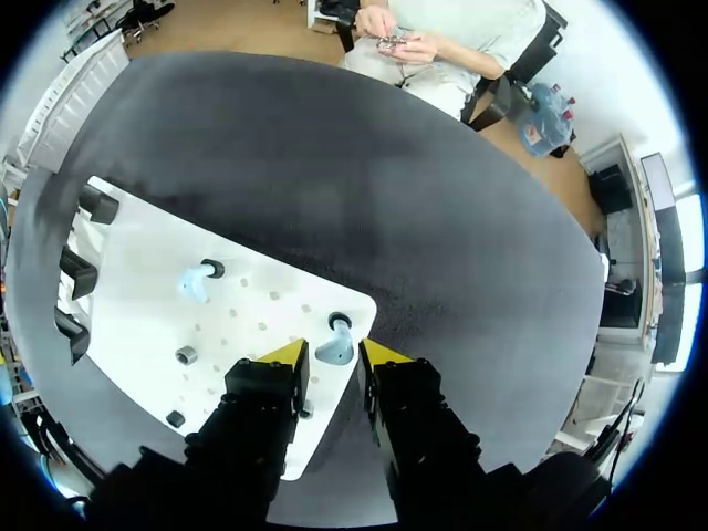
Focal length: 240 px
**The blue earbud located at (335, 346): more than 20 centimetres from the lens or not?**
no

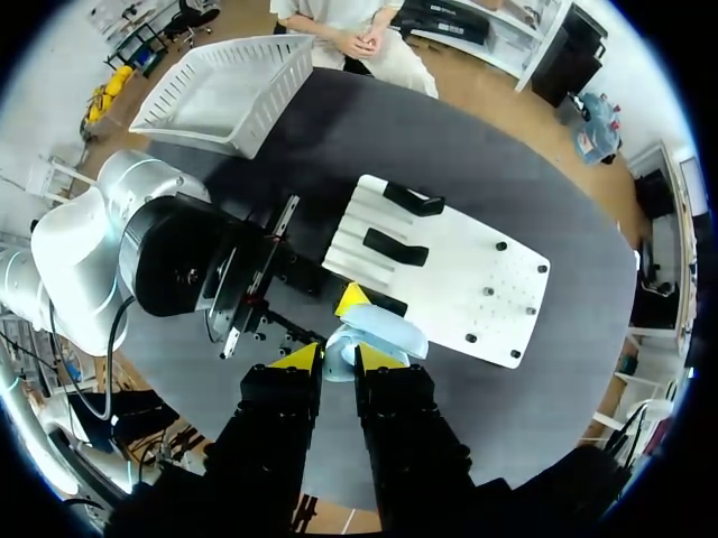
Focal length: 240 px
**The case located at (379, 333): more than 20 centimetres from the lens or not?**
no

